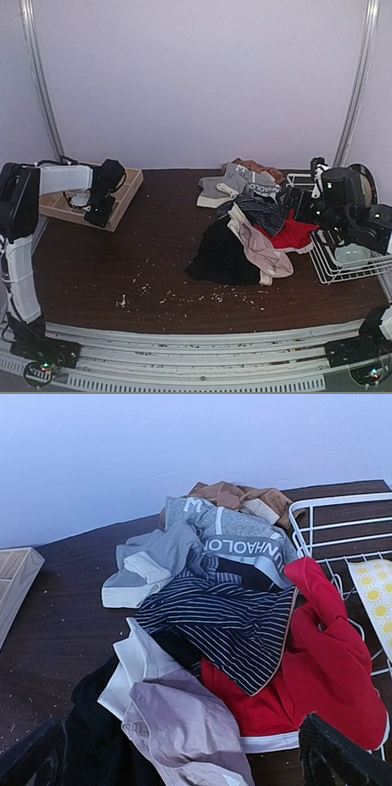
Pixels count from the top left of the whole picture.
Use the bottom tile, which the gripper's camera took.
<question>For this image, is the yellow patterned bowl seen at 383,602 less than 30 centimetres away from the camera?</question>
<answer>Yes</answer>
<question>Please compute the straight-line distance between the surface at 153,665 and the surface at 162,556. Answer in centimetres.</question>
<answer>About 17.5 centimetres.</answer>
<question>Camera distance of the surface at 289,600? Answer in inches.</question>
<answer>Approximately 11.6 inches.</answer>
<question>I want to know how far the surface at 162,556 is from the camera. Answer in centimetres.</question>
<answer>Around 40.1 centimetres.</answer>
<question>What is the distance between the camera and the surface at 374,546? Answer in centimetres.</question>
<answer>Roughly 37.1 centimetres.</answer>
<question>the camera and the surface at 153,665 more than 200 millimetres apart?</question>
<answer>Yes</answer>
